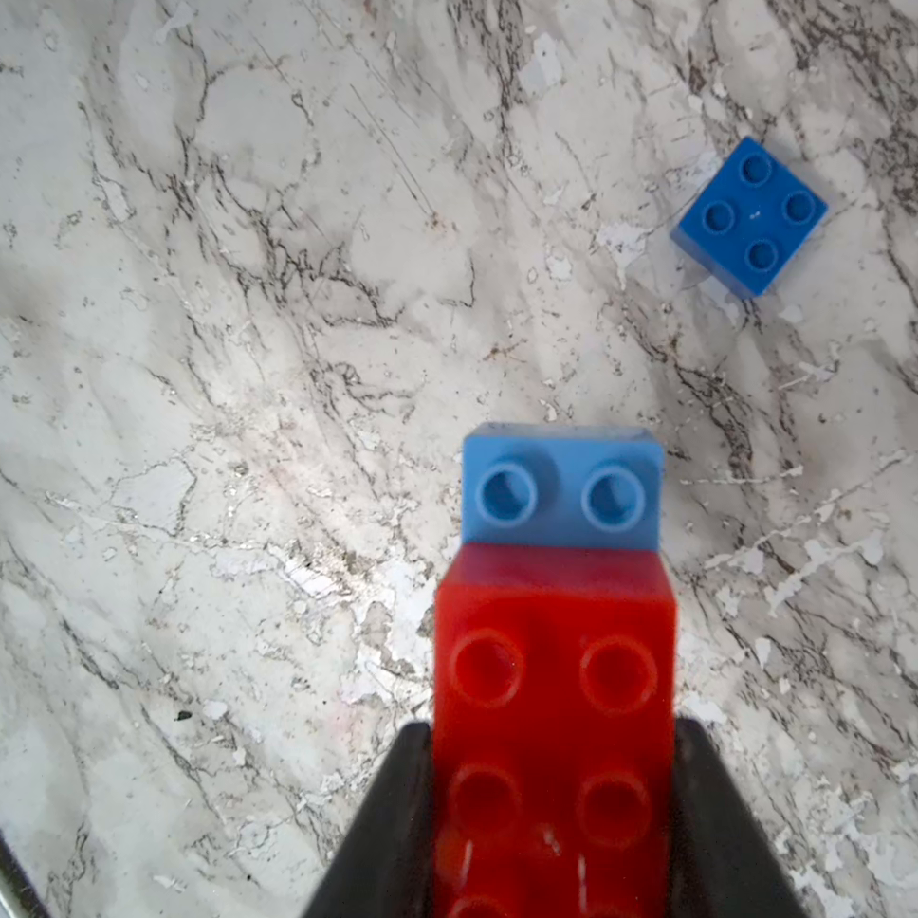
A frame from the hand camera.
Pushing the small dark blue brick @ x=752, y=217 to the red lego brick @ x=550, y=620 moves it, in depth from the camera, closer
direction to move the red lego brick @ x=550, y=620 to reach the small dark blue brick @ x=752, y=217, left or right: right
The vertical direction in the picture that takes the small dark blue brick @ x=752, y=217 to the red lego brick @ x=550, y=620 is down.
